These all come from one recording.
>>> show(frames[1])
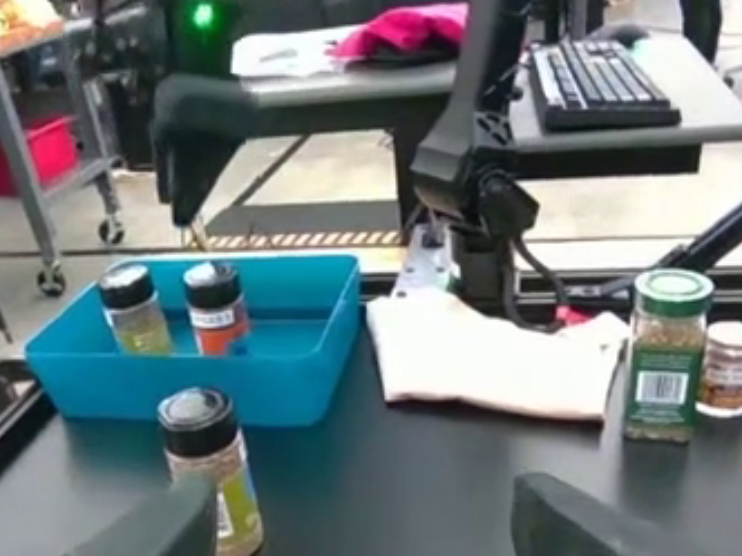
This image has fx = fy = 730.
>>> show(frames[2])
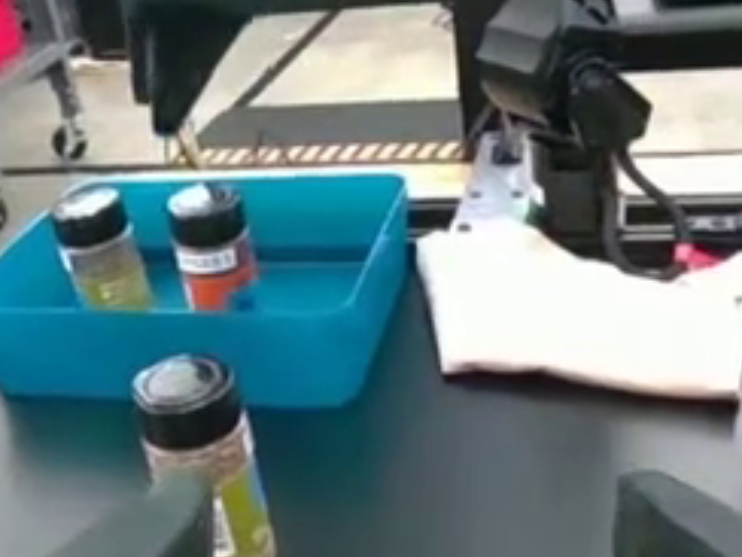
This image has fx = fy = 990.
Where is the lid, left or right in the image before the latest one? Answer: left
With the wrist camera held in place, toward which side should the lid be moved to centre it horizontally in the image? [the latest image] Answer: right
